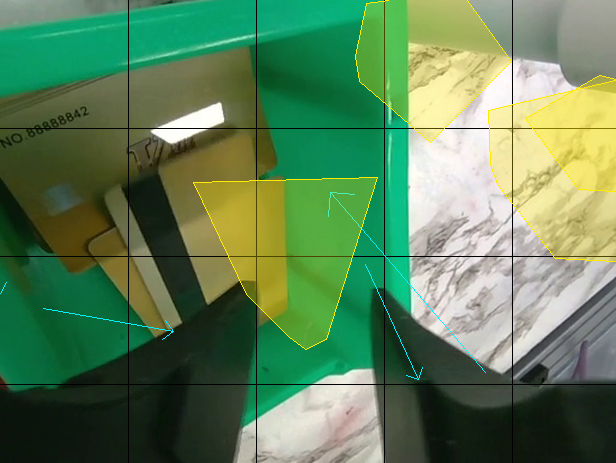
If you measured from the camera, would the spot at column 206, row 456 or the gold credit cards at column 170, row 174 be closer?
the spot at column 206, row 456
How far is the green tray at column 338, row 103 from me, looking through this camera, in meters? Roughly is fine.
about 0.15 m
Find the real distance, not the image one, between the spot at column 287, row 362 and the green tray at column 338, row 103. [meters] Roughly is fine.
about 0.13 m
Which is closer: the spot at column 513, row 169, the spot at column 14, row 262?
the spot at column 14, row 262
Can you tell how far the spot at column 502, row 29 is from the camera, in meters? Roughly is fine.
about 0.12 m
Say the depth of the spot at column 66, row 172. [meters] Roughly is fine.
about 0.15 m
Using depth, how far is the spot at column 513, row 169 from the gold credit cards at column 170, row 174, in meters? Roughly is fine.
about 0.25 m
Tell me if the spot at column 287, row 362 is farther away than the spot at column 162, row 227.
yes
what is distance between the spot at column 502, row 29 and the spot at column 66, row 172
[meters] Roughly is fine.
about 0.13 m
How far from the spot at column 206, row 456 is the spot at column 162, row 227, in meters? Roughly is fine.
about 0.10 m
